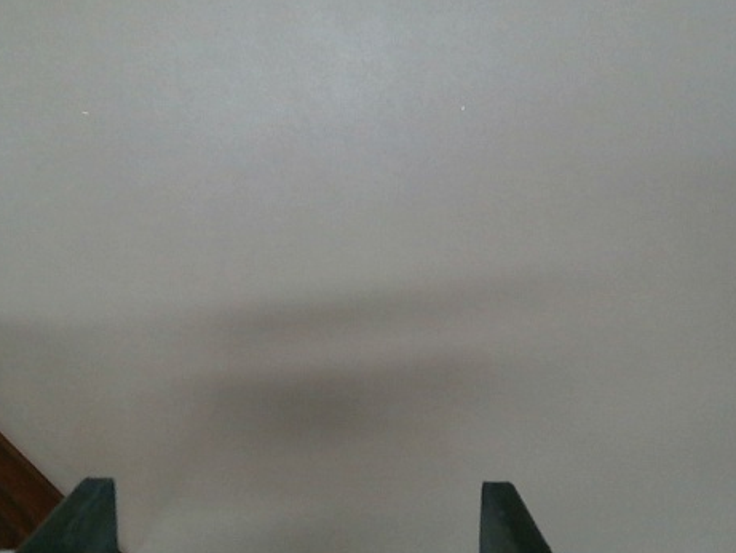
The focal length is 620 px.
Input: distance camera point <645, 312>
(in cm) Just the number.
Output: 59.5
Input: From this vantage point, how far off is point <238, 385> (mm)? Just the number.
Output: 595
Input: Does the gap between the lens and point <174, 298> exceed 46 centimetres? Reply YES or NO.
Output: YES
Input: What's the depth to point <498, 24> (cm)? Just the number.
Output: 53.5
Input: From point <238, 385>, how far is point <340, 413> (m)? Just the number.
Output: 0.102
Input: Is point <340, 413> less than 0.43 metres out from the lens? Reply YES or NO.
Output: NO
